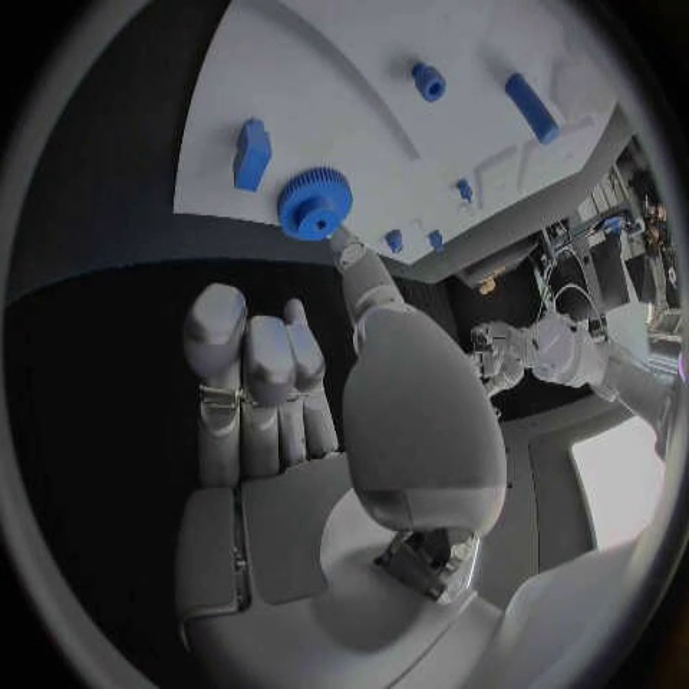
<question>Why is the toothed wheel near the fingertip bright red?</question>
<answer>The toothed wheel is actually blue, not red.</answer>
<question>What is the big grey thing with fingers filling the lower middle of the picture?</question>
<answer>a robotic hand</answer>
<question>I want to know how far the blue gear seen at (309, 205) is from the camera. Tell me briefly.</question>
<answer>12.2 centimetres.</answer>
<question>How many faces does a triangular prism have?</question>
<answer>A triangular prism has five faces.</answer>
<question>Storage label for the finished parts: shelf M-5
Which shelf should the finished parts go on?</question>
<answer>shelf M-5</answer>
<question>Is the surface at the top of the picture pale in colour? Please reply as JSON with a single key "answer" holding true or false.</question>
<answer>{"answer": true}</answer>
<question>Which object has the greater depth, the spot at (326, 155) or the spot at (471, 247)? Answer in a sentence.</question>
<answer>I'd go with the spot at (471, 247).</answer>
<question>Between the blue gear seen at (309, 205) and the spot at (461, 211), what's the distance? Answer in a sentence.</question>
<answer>The distance is about 23.0 centimetres.</answer>
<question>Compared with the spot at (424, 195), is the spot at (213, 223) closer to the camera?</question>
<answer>Yes.</answer>
